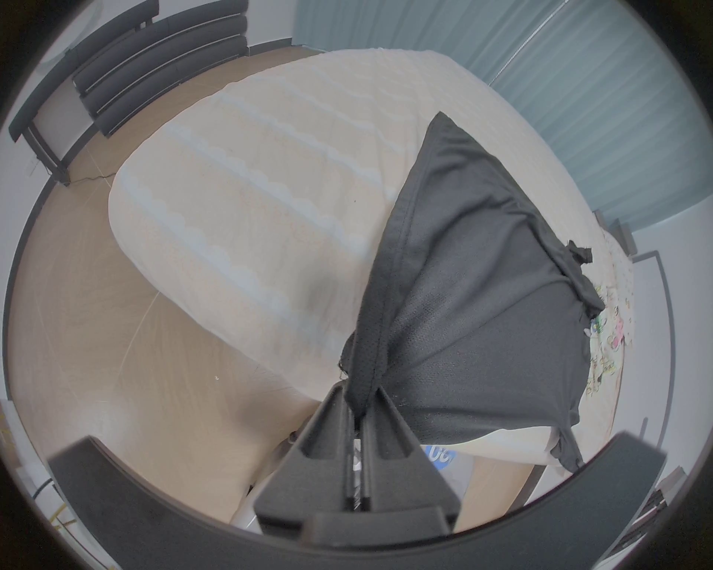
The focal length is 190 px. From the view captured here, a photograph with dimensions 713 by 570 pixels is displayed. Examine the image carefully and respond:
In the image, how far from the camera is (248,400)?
46.5 cm

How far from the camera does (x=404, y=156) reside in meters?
0.21

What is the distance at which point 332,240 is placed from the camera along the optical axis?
15.8 cm

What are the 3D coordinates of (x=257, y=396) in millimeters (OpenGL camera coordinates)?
(-281, -322, -475)

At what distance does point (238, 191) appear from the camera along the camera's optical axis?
144 millimetres

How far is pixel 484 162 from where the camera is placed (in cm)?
22.3

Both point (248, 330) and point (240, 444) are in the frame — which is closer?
point (248, 330)

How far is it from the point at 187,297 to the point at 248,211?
0.297 ft

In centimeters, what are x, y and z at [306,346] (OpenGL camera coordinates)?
(-3.6, -4.6, -14.0)

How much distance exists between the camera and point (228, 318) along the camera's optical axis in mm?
133

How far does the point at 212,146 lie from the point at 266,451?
28.11 inches

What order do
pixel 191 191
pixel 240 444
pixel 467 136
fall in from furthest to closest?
pixel 240 444 → pixel 467 136 → pixel 191 191

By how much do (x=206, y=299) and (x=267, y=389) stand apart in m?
0.48

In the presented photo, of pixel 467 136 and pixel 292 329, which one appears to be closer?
pixel 292 329

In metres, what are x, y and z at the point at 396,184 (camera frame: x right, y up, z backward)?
(0.045, 0.108, -0.191)

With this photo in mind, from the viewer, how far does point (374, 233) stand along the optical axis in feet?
0.56

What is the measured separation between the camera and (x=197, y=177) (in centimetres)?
13.4

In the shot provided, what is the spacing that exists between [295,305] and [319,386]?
0.07 metres

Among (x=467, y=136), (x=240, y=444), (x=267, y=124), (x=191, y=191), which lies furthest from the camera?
(x=240, y=444)

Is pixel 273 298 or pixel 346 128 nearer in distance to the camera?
pixel 273 298

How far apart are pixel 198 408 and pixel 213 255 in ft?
1.95

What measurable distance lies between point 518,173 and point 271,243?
0.51m

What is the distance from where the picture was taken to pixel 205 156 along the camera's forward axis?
139 millimetres
